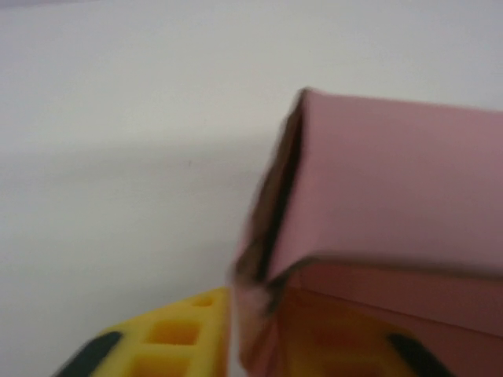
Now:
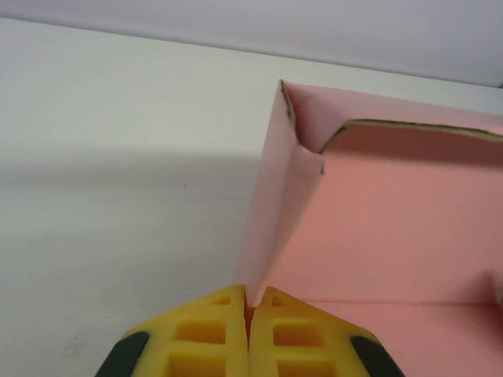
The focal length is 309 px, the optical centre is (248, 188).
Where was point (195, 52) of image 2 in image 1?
out of view
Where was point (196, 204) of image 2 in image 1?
[212, 187]
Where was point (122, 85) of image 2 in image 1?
[124, 46]
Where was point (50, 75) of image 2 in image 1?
[44, 53]
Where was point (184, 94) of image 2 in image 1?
[202, 41]
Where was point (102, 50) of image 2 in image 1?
[106, 13]
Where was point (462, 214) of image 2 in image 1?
out of view
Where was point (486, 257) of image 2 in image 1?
out of view
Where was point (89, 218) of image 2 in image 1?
[57, 225]
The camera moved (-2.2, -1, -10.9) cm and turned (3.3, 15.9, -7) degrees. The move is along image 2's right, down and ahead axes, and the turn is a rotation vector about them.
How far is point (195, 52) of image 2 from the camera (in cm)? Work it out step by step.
Match in image 1: out of view, so can't triangulate
Depth ~ 43.5 cm
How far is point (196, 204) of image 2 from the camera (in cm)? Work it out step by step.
Match in image 1: (212, 187)
Lens distortion: small
With the camera's turn undone = (212, 187) rotated by (-3.3, -15.9, 7) degrees = (119, 195)
Shift in x = 119 - 196 = -77 px
Pixels from centre = 119 - 248 = -129 px
Depth = (focal length * move right - pixels from centre * move ahead) / shift = (309 * (-2.2) - (-129) * (-10.9)) / (-77) = (-679.8 - 1406.1) / (-77) = -2085.9 / (-77) = 27.1 cm
